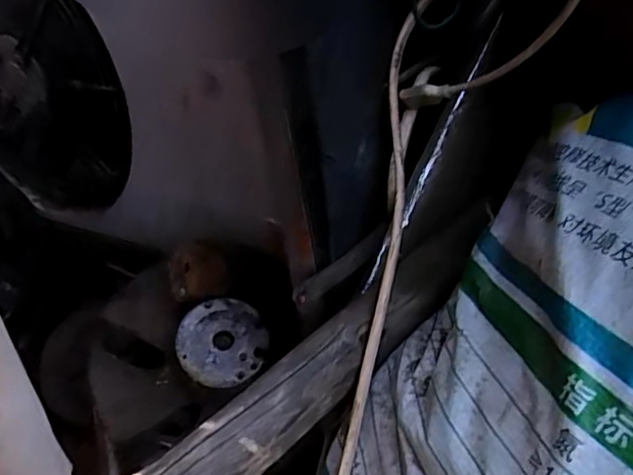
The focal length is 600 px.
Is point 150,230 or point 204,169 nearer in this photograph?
point 204,169

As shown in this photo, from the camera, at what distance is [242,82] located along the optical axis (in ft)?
1.502

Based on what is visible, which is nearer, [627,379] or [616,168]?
[627,379]

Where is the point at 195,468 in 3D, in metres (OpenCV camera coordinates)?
(-0.051, 0.097, 0.251)

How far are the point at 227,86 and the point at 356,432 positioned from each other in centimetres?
29.3

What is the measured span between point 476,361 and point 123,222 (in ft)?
1.666

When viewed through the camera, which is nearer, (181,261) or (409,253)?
(409,253)

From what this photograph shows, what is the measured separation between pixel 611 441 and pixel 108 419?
341 millimetres

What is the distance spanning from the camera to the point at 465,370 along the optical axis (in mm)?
248

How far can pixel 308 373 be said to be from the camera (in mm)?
290

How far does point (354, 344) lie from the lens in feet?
1.006

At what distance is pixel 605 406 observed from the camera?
0.192 metres

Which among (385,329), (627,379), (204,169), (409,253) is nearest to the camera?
(627,379)

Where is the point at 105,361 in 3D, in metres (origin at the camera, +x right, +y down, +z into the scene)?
(-0.152, 0.089, 0.435)

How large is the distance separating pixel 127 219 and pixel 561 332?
21.33 inches

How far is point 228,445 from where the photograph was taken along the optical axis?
0.261 metres

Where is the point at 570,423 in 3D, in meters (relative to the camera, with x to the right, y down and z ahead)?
(0.082, 0.060, 0.194)

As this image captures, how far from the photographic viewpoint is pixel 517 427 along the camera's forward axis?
21.6 cm

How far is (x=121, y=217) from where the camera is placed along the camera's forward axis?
66.5 centimetres

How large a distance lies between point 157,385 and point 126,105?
26.7 centimetres

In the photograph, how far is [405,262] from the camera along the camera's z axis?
346 millimetres

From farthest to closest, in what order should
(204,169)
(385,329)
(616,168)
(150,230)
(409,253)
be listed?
(150,230)
(204,169)
(409,253)
(385,329)
(616,168)

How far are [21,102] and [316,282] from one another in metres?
0.472
